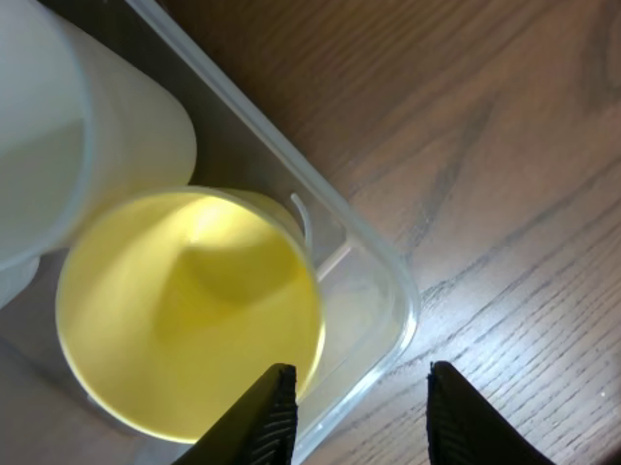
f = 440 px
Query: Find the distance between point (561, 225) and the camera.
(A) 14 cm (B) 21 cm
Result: (B)
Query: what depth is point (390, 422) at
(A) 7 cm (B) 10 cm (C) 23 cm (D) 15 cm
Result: (C)
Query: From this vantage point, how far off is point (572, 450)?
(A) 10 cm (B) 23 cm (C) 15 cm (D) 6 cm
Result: (B)
